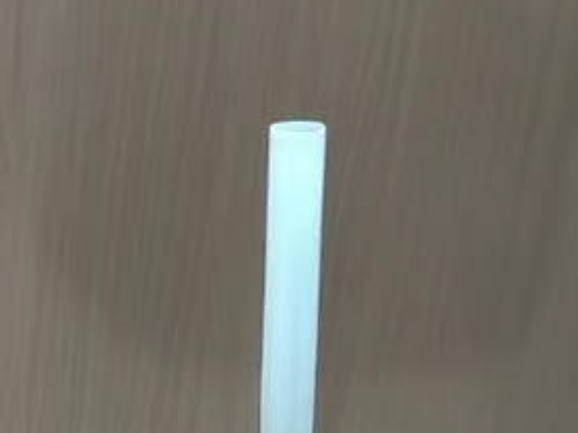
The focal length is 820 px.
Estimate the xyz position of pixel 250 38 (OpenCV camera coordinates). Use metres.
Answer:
(-0.018, -0.079, 0.372)

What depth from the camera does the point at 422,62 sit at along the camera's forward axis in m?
0.45

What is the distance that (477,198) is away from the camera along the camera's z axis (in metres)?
0.51

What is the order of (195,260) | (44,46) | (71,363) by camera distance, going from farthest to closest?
(195,260) > (71,363) > (44,46)

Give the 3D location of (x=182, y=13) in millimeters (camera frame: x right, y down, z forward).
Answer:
(-45, -84, 346)

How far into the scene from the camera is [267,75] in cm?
38.2

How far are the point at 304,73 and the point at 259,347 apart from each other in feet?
0.45

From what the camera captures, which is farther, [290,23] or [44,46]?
[290,23]

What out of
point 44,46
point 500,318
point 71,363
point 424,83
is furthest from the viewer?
point 500,318

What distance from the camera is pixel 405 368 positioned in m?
0.50

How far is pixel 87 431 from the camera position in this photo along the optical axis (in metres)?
0.35

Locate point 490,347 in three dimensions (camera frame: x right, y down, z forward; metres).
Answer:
(0.137, 0.090, 0.557)

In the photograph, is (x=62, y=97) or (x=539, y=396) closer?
(x=62, y=97)

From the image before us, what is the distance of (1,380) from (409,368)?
26.5 centimetres

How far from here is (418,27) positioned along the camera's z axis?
0.44 m

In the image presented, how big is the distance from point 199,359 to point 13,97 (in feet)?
0.50

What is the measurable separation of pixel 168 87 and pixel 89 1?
4.9 cm

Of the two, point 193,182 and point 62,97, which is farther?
point 193,182

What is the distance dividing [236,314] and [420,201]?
0.14 meters

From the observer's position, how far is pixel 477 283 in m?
0.53

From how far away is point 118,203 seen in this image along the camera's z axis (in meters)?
0.34

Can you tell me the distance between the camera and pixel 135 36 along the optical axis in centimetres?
33.3
